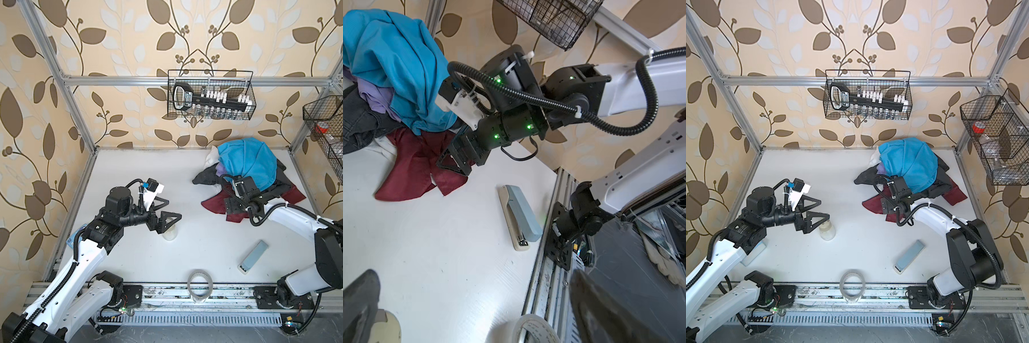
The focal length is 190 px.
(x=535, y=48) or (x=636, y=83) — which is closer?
(x=636, y=83)

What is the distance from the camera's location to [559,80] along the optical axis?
0.295 m

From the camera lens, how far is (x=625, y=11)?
56.5 centimetres

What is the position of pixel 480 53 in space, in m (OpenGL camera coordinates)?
(-0.139, 0.438, -0.747)

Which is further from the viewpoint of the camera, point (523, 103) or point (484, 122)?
point (484, 122)

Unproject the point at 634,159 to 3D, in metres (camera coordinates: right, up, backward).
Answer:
(0.234, 0.023, -0.444)

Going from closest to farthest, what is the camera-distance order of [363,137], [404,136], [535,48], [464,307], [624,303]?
[464,307]
[363,137]
[404,136]
[624,303]
[535,48]

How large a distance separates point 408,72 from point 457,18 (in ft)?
1.661

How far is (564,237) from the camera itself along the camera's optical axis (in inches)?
20.78

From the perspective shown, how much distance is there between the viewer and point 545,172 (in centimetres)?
71.6

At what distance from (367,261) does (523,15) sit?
700 millimetres

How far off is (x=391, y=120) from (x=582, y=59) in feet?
1.884

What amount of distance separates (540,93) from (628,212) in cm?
67.8

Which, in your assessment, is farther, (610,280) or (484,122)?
(610,280)

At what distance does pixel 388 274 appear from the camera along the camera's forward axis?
0.261 metres

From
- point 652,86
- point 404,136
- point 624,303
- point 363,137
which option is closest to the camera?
point 652,86

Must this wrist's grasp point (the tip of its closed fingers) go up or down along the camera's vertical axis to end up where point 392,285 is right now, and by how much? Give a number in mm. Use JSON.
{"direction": "down", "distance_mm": 110}

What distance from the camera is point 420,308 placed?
265mm

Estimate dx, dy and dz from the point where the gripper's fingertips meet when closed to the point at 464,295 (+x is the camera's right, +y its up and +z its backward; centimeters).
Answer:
(-6.5, -14.6, -22.3)

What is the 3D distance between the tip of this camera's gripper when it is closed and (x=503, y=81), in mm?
243

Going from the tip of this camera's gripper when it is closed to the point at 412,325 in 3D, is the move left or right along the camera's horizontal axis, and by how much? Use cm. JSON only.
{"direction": "left", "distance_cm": 12.4}

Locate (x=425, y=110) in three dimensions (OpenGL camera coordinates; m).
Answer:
(-0.208, 0.134, -0.414)

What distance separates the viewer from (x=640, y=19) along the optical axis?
0.569 meters

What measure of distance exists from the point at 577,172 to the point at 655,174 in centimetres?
40.7

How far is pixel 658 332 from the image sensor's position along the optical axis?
1.796 feet

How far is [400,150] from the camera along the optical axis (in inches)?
15.45

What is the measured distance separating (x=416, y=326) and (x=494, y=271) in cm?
16.0
